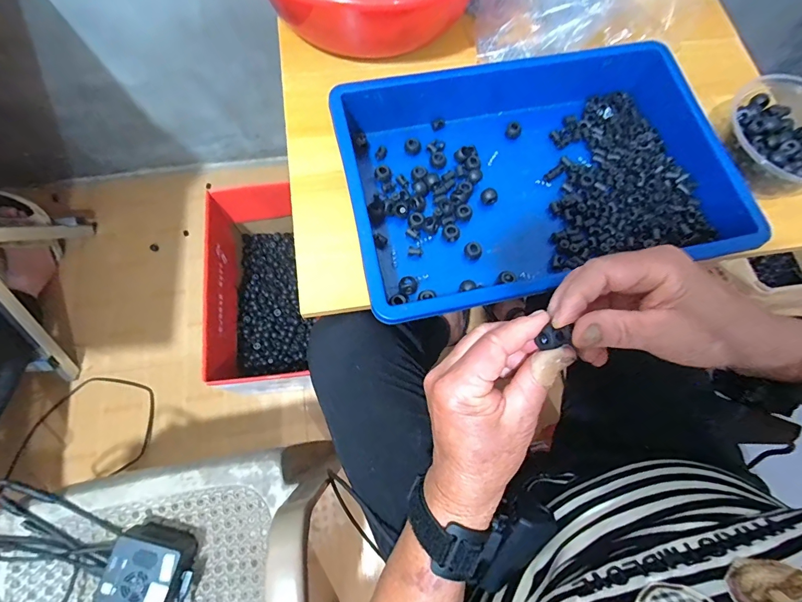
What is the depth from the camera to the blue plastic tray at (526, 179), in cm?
39.5
